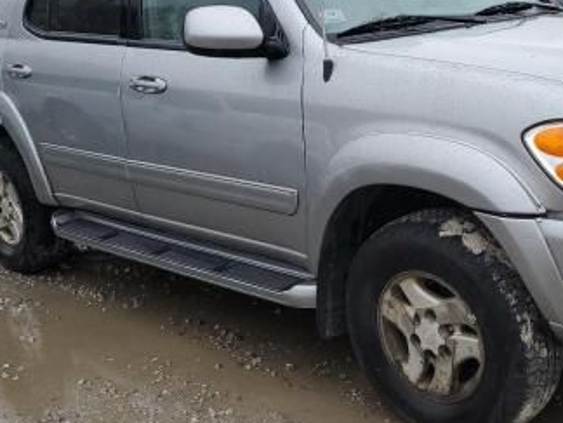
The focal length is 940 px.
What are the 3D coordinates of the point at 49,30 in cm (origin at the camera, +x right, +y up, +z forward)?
(-118, 93, 492)

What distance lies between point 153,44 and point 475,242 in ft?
6.17

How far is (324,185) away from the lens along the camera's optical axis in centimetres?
341

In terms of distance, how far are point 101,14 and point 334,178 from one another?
180cm

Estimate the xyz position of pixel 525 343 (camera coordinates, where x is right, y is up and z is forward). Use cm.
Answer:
(77, -42, 294)

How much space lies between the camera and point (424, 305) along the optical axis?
3224 millimetres

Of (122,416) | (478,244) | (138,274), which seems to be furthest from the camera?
(138,274)

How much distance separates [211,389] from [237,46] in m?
1.44

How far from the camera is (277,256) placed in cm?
383

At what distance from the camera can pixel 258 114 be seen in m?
3.65

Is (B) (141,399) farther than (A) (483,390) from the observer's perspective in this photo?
Yes

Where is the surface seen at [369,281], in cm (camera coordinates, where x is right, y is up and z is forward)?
(31, -25, 335)

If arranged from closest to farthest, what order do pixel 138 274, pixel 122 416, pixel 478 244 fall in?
pixel 478 244 → pixel 122 416 → pixel 138 274

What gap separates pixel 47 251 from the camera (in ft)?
18.2

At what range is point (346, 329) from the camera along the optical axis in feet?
12.0

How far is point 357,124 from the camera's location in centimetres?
329

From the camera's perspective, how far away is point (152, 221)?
447 centimetres

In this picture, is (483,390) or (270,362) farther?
(270,362)

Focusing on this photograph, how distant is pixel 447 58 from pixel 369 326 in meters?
1.00

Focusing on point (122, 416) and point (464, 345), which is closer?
point (464, 345)

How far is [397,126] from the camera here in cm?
316

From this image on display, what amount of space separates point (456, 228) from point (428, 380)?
620mm

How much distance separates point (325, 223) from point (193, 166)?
0.79 m
